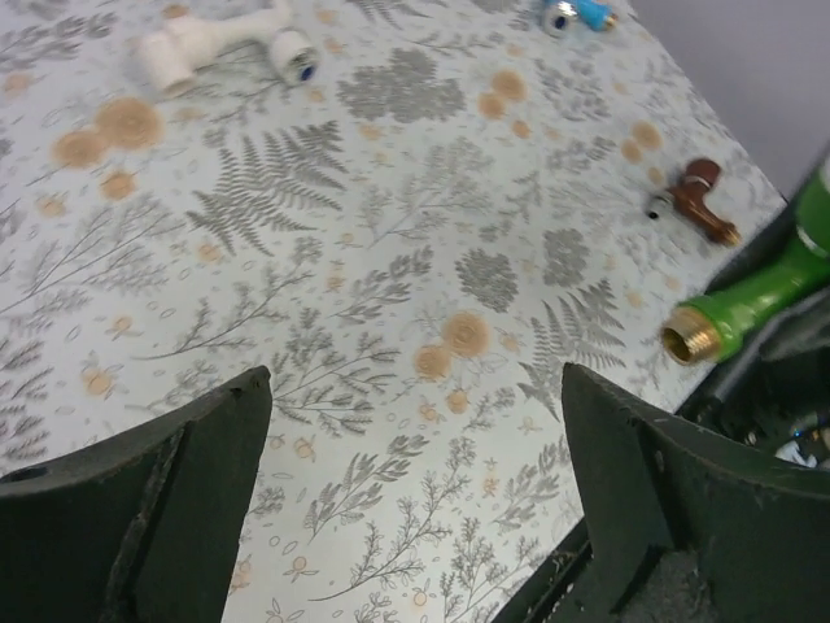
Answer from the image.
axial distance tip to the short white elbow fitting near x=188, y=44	0.327 metres
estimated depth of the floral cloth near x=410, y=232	0.445 metres
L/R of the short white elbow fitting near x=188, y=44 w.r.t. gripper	left
